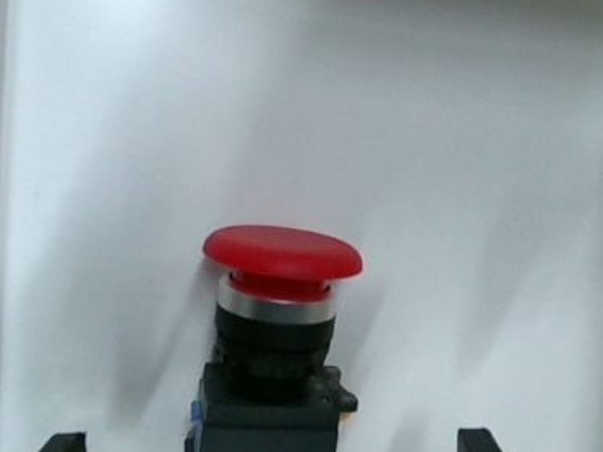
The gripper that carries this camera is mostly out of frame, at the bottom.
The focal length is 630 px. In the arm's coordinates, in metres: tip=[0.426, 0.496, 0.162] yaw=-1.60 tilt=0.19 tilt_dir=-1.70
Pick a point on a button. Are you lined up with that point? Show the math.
Button: at (271, 389)
Where the gripper would land: (271, 441)
Gap right in the picture ≈ 0.001 m
Gap up in the picture ≈ 0.016 m
Picture right, in the arm's axes = (cos(yaw), sin(yaw)) = (cos(-1.60), sin(-1.60)) = (-0.029, -1.000)
Picture up, in the arm's axes = (-sin(yaw), cos(yaw)) = (1.000, -0.029)
Move = gap right · picture right + gap up · picture up = 0.001 · (-0.029, -1.000) + 0.016 · (1.000, -0.029) = (0.016, -0.001) m
New position = tip + move = (0.426, 0.496) + (0.016, -0.001) = (0.442, 0.495) m
Distance to move = √(0.016² + (-0.001)²) = 0.016 m
Lined up (within 0.02 m)? 0.016 < 0.02, so yes
